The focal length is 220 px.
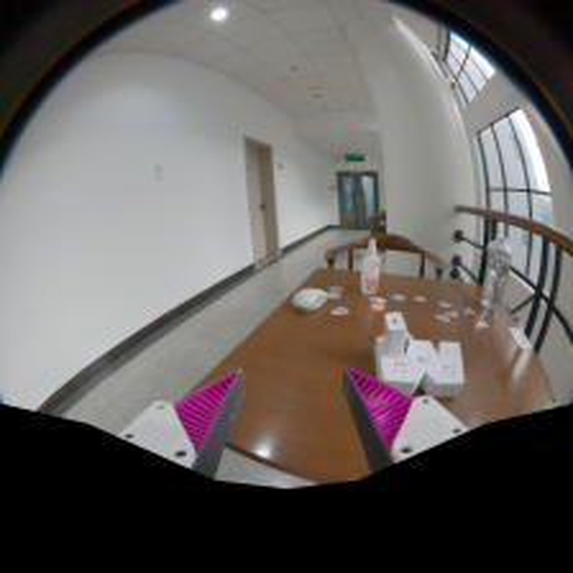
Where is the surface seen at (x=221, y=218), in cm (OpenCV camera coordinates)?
(-80.7, -82.4, 258.9)

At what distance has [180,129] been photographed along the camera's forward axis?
1.738 meters

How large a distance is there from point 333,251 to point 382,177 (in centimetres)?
648.4

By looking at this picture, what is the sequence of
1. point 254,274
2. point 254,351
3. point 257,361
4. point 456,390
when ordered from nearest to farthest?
1. point 456,390
2. point 257,361
3. point 254,351
4. point 254,274

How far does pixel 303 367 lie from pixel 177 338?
1.668 meters

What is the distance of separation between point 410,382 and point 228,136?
3253mm

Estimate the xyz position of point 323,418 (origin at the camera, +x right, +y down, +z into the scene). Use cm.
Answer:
(4.8, 17.2, 25.2)

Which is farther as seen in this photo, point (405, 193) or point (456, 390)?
point (405, 193)

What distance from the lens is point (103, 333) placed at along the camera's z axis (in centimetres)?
128.2

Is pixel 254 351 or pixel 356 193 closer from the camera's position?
pixel 254 351

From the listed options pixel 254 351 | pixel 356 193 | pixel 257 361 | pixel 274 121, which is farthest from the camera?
pixel 356 193

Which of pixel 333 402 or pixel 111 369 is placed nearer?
pixel 333 402

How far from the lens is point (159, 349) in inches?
60.93

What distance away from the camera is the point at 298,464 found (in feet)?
0.619

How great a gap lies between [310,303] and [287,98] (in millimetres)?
4613

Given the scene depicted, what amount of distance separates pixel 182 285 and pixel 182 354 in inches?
34.13

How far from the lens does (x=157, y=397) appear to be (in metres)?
1.036

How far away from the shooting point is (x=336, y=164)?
21.840 feet

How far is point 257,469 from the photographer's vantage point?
689 mm

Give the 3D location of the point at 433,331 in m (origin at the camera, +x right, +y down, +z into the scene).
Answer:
(0.315, 0.098, 0.398)

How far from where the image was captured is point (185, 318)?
203.8 cm

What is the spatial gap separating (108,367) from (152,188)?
1596 millimetres

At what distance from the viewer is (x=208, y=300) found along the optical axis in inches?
95.36
